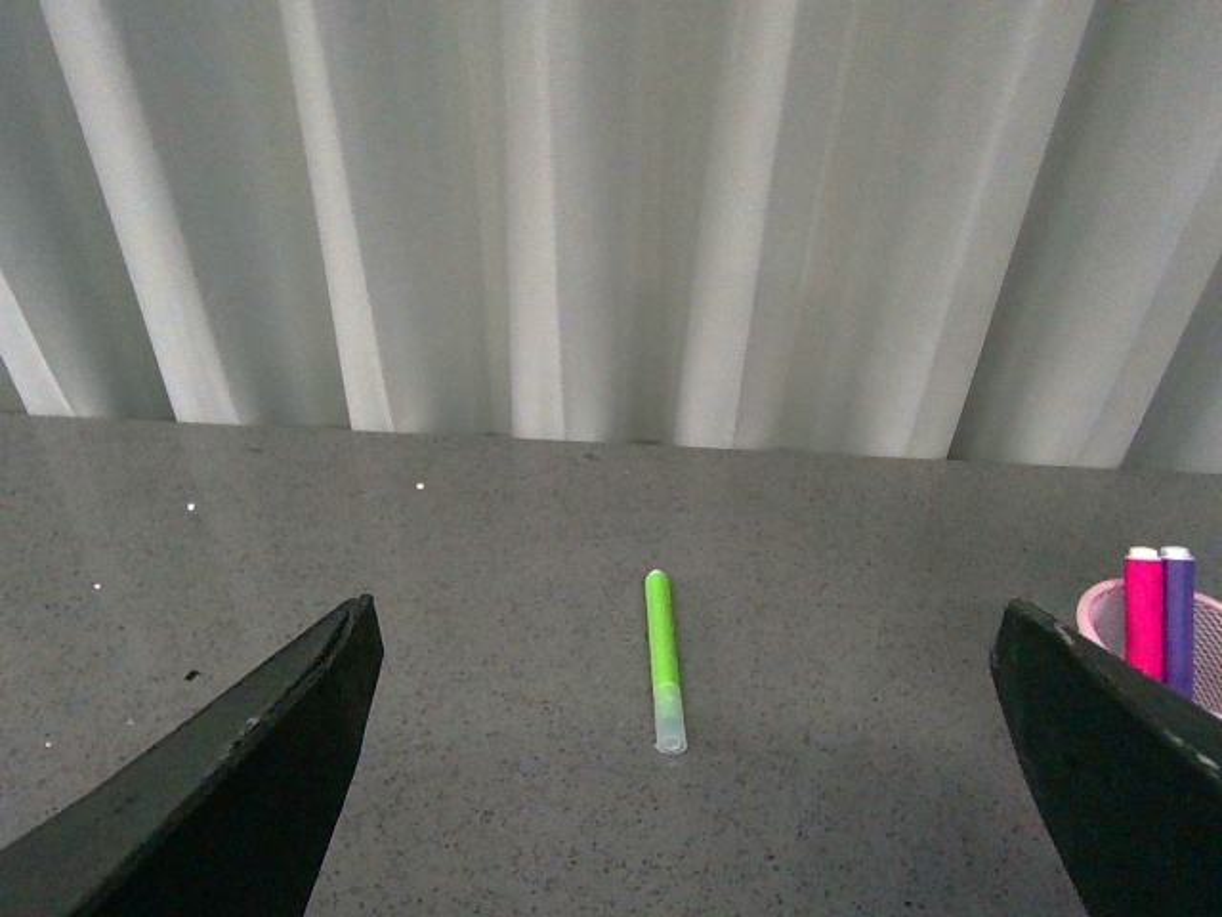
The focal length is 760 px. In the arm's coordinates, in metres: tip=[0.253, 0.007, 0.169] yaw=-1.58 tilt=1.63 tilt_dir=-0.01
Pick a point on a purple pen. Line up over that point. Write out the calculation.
Purple pen: at (1177, 558)
Where the gripper would land: below the picture
Offset right in the picture: about 0.271 m
Offset up in the picture: about 0.229 m
Picture right, in the arm's axes = (cos(yaw), sin(yaw)) = (cos(-1.58), sin(-1.58)) = (-0.009, -1.000)
Picture up, in the arm's axes = (-sin(yaw), cos(yaw)) = (1.000, -0.009)
Move = offset right * picture right + offset up * picture up = 0.271 * (-0.009, -1.000) + 0.229 * (1.000, -0.009) = (0.227, -0.273) m
New position = tip + move = (0.253, 0.007) + (0.227, -0.273) = (0.480, -0.266) m
Length of the move = sqrt(0.227^2 + (-0.273)^2) = 0.355 m
Lined up to begin with (within 0.02 m)? 0.355 >= 0.02, so no
